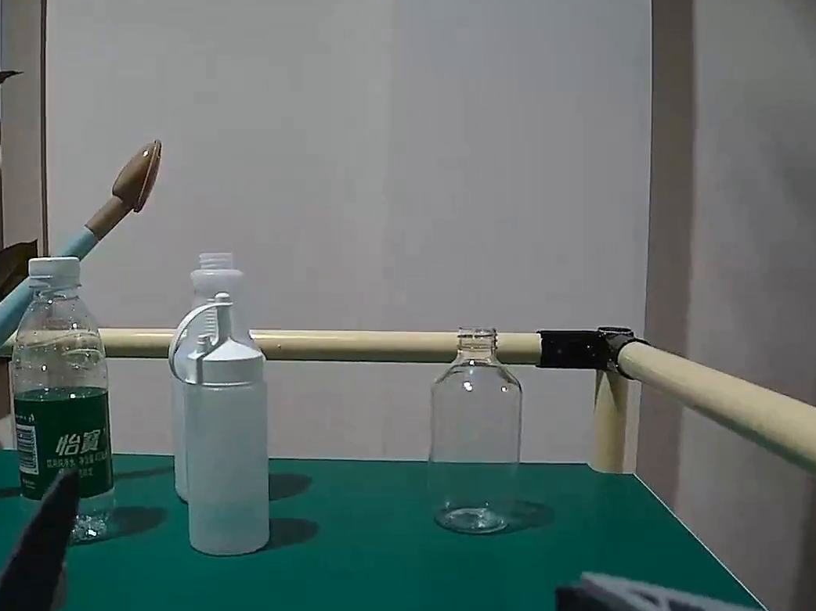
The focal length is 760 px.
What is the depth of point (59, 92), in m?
1.70
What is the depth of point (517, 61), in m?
1.42
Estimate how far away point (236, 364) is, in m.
0.46
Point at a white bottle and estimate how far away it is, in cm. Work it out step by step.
Position in the image: (223, 380)
Endpoints: (185, 427), (267, 419)
Span in pixels = √((267 - 185)² + (427 - 419)²) = 82 px
True span ≈ 5.0 cm
Distance from the camera = focal length · true span / span in pixels = 760 · 5.0 / 82 = 46.3 cm
